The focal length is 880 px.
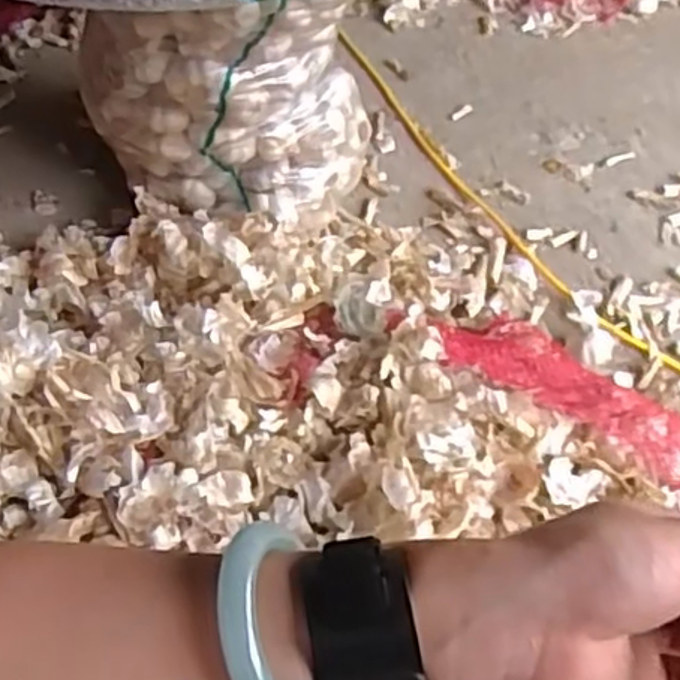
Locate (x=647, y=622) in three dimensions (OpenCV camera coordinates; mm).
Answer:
(96, 91, 319)

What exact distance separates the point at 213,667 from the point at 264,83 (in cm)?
62.2

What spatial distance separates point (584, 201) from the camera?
1207mm

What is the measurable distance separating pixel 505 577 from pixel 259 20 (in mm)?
535

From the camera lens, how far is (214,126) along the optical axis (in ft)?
2.80

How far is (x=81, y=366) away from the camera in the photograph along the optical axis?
2.592 feet

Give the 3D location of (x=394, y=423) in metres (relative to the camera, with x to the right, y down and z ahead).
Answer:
(0.043, 0.073, 0.824)

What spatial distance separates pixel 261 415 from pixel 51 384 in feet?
0.64

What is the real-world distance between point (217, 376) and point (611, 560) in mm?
547

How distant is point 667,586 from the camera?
0.32m

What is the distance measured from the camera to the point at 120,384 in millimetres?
797

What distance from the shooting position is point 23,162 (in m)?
1.04

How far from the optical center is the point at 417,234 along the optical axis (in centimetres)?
110.1

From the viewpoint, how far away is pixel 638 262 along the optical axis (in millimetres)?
1152

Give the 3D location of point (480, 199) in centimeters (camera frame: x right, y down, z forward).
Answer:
(17.1, -18.2, 116.5)

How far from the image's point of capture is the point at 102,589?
1.043 ft
